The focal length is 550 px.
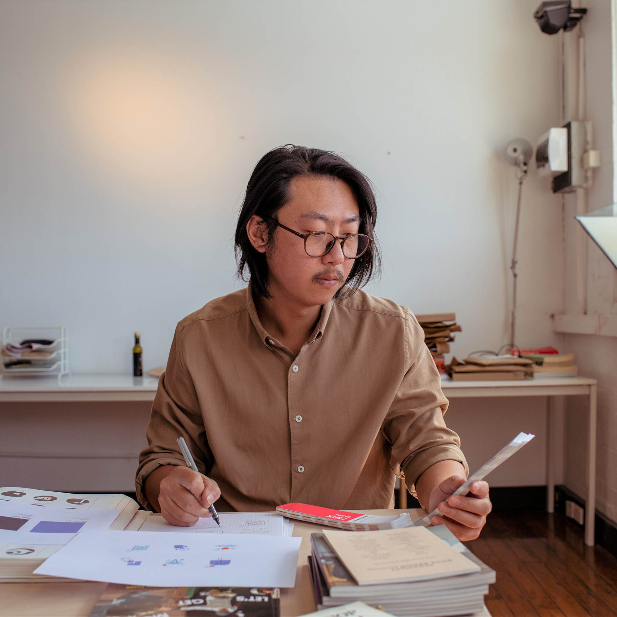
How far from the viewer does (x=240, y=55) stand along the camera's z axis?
2.97m

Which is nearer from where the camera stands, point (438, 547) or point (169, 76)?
point (438, 547)

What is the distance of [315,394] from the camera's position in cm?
124

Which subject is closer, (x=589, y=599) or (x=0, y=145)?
(x=589, y=599)

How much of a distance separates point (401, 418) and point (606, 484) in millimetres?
1813

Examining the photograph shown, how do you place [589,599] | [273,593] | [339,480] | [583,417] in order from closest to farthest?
[273,593], [339,480], [589,599], [583,417]

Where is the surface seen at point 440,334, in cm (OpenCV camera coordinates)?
(64, 13, 270)

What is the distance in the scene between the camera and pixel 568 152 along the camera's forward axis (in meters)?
2.74

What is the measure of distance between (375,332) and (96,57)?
8.27 feet

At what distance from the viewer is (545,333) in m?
3.02

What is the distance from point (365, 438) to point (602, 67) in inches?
94.0

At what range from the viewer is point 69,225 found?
2.97 meters

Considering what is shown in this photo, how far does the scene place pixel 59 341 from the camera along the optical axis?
2.88m

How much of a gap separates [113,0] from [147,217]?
3.82ft

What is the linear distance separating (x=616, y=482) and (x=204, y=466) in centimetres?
202

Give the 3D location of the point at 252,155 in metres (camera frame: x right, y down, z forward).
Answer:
(-0.30, -0.83, 2.99)

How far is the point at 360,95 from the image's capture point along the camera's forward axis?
2979 millimetres

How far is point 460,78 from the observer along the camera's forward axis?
2975 mm

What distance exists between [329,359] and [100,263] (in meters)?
2.09

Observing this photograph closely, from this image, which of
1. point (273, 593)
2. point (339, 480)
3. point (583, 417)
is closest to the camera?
point (273, 593)

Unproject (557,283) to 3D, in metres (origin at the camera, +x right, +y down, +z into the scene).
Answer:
(1.36, -0.14, 3.00)

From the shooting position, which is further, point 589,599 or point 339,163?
point 589,599

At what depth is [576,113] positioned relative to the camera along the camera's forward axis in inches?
111
